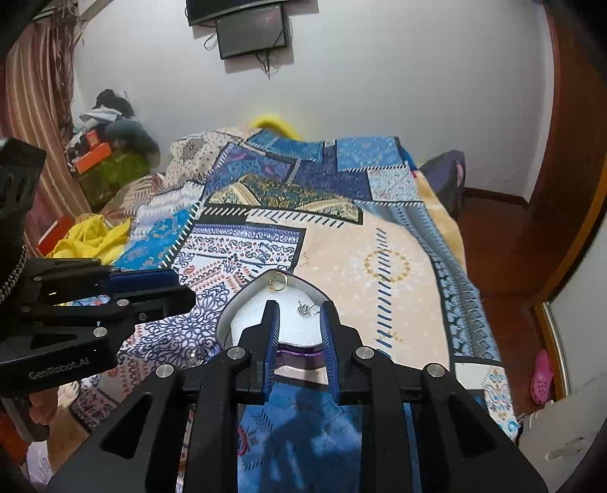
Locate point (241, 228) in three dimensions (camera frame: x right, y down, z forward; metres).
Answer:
(-0.073, -0.031, 0.313)

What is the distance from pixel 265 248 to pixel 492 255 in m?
1.35

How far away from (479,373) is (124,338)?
263 mm

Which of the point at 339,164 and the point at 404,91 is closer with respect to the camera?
the point at 339,164

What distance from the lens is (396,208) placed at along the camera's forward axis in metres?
0.47

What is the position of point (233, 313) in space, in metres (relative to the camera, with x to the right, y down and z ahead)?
(-0.055, 0.055, 0.197)

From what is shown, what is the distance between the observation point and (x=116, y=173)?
1.19m

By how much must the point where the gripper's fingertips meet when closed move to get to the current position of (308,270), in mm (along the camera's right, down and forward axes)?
(13, -15, 133)

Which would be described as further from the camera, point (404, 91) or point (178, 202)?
point (404, 91)

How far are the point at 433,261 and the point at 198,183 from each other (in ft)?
1.72

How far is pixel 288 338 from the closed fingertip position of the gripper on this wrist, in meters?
0.06

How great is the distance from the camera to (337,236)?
0.980 feet

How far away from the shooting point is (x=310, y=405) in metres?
0.14

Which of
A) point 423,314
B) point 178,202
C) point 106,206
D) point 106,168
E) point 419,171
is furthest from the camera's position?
point 106,168

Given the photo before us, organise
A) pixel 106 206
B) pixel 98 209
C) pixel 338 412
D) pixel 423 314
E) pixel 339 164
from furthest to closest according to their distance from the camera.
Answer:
pixel 98 209, pixel 106 206, pixel 339 164, pixel 423 314, pixel 338 412

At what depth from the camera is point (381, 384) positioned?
0.06 meters

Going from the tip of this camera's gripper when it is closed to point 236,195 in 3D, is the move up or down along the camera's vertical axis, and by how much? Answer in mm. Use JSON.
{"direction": "up", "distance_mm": 124}

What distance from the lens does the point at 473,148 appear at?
3.643 feet

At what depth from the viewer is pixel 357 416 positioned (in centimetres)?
13.1

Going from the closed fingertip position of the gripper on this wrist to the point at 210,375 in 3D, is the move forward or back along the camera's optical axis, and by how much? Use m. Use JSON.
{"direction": "back", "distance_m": 0.065}

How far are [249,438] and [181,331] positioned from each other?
127mm

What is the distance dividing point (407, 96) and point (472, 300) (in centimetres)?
131.4

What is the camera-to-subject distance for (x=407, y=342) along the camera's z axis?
0.17 m

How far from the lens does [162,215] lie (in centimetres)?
52.3

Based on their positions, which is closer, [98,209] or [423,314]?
[423,314]

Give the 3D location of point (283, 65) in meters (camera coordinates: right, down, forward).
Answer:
(-0.063, -1.042, 1.011)
